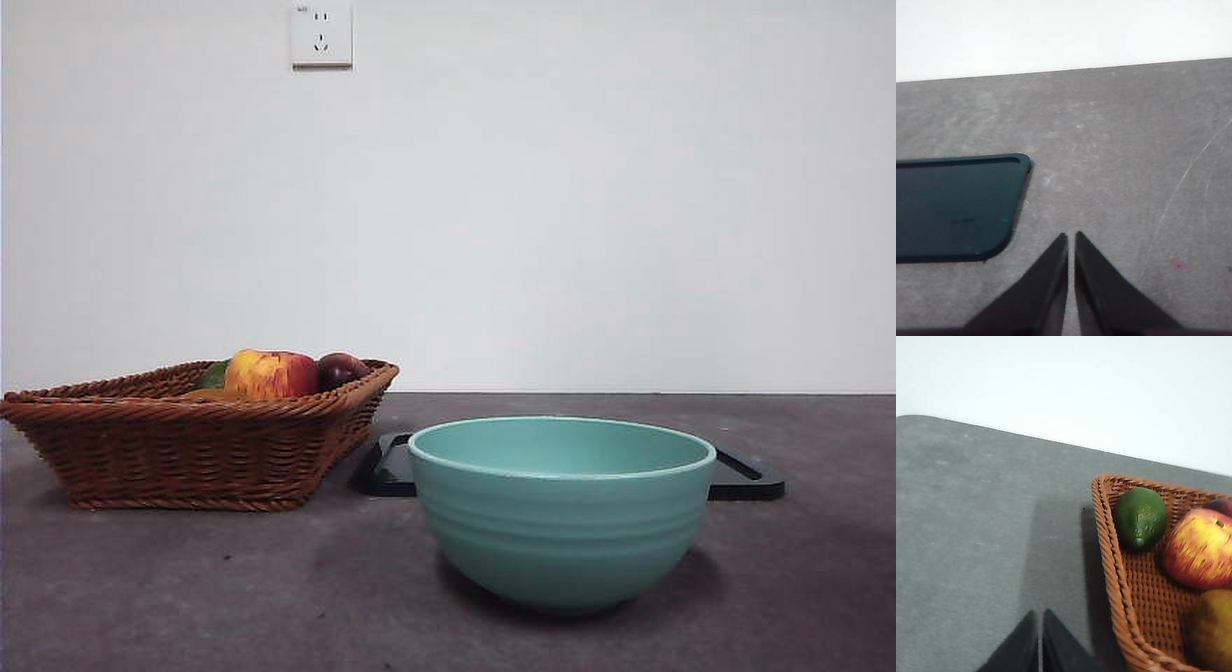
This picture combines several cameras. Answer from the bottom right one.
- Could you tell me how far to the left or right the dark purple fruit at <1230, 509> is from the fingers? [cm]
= right by 19.7
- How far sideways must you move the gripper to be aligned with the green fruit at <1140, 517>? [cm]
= right by 9.8
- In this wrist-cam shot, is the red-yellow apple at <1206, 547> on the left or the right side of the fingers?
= right
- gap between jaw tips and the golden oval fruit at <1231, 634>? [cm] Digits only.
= 18.3
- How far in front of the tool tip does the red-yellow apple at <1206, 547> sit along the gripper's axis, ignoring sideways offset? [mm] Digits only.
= 191
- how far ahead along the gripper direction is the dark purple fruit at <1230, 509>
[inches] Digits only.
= 10.6
